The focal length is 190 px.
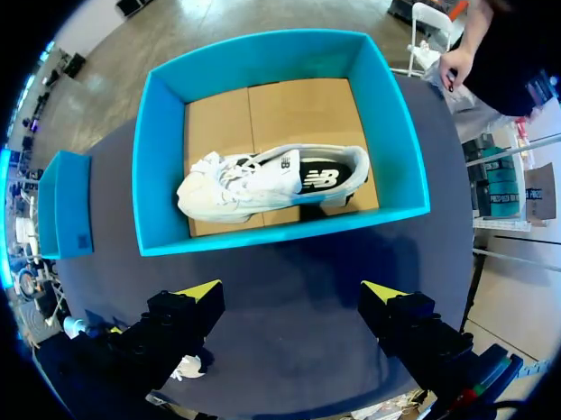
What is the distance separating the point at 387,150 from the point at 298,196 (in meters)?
0.17

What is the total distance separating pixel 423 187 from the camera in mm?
184

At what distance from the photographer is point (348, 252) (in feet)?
1.04

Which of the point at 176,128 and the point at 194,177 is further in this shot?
the point at 176,128

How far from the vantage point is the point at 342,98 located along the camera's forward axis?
0.32 meters

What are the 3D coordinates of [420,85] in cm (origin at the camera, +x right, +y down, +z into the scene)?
(35.3, -33.0, 30.8)

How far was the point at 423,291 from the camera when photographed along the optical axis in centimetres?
30.8

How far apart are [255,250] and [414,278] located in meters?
0.33

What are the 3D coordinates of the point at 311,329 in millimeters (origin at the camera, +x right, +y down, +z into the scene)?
(59, 237, 320)

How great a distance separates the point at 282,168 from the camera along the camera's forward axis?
0.21 meters

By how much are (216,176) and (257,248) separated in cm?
15.0

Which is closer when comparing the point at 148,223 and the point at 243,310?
the point at 148,223

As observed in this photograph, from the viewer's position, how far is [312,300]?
0.32 metres

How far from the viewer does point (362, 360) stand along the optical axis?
31.1 cm

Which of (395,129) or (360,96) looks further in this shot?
(360,96)

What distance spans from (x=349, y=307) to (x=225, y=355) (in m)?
0.30

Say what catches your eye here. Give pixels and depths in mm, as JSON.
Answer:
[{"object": "teal shoebox", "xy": [162, 157], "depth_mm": 264}]

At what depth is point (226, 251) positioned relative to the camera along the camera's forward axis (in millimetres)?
330
